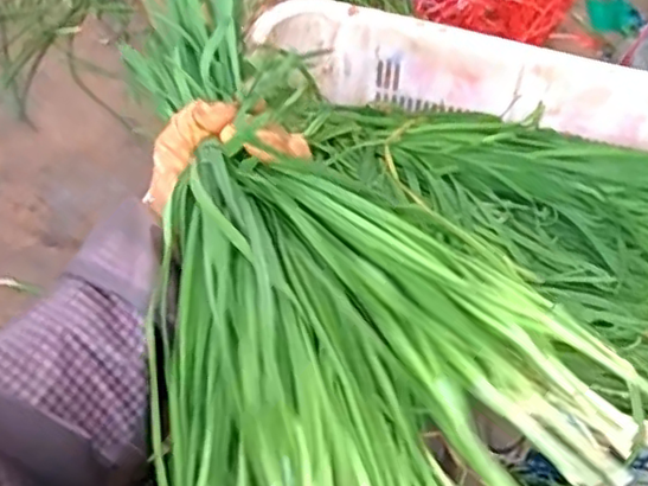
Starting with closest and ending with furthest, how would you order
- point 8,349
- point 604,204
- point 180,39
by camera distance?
point 8,349 < point 180,39 < point 604,204

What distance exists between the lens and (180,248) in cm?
43.1

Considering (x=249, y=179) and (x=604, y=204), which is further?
(x=604, y=204)

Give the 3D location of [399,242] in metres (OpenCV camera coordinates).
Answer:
(0.046, 0.001, 0.439)

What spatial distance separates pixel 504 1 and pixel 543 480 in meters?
0.986

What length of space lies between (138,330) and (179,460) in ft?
0.314

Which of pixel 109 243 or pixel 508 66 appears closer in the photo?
pixel 109 243

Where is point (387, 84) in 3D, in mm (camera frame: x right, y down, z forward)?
(88, -203, 995)

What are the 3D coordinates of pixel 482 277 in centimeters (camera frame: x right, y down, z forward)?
(9.6, 2.2, 43.7)

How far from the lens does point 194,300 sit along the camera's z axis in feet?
1.355

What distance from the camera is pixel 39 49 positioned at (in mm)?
1437

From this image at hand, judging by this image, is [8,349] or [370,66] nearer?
[8,349]

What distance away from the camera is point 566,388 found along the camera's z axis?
0.413 metres

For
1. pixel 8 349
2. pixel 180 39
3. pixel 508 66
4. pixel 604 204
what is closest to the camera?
pixel 8 349

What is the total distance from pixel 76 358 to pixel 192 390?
7.9 cm

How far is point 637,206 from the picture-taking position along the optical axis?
79.1 cm

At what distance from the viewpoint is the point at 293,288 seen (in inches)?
15.53

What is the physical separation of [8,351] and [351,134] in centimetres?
57.7

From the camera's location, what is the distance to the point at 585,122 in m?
0.930

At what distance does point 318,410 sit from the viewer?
13.73 inches

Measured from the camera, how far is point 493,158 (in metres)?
0.880

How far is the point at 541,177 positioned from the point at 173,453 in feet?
1.940

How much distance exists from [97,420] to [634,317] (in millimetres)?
505
